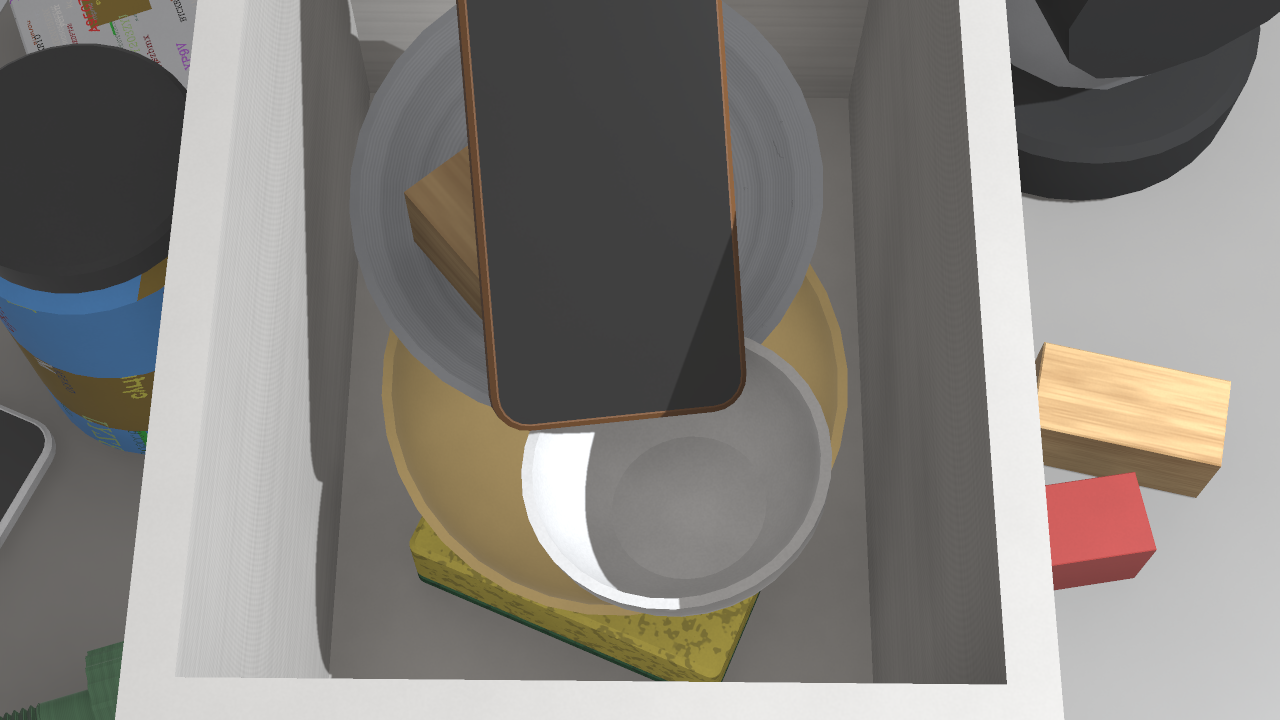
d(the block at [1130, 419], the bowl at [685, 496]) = 17 centimeters.
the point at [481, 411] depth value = 63 centimeters.
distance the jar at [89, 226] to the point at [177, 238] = 10 centimeters.
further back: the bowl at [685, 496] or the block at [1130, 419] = The block.
